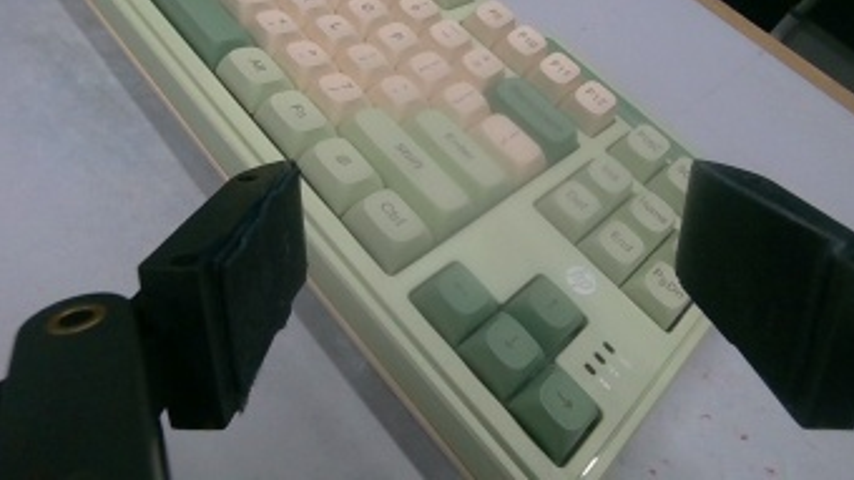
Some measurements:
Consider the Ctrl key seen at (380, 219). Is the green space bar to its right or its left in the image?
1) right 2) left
2
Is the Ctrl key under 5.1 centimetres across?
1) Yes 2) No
1
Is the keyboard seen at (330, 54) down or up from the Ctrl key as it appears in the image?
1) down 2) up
2
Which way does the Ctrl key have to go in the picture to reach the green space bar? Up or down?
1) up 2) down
1
